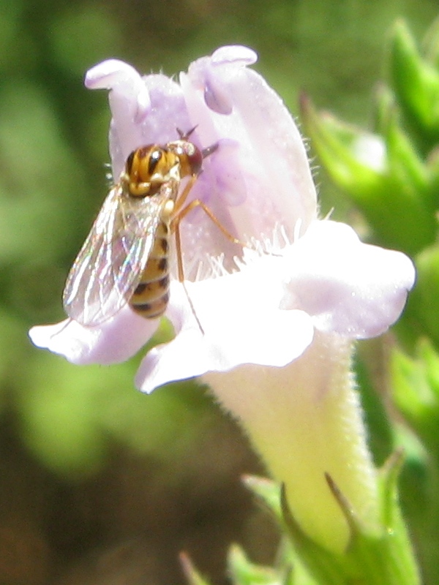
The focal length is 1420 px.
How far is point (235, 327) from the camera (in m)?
0.064
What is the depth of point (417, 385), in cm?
8.0
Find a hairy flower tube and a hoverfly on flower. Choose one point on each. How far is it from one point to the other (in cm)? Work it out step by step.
Hairy flower tube: at (249, 284), depth ≈ 6.7 cm
Hoverfly on flower: at (136, 235), depth ≈ 7.1 cm
Offset across the image ≈ 0.6 cm
Depth offset = 7.1 - 6.7 = 0.4 cm
Total distance = sqrt(offset across the image^2 + depth offset^2) = sqrt(0.6^2 + 0.4^2) = 0.7 cm
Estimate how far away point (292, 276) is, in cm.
6.6
